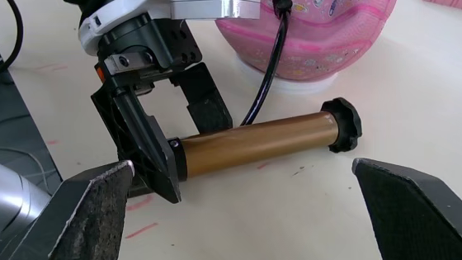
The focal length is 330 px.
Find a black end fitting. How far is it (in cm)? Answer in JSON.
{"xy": [341, 110], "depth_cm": 25.9}
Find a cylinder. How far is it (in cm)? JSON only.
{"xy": [248, 144], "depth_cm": 23.0}
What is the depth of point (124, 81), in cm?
18.2
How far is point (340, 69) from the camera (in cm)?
29.1
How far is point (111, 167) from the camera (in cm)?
9.0
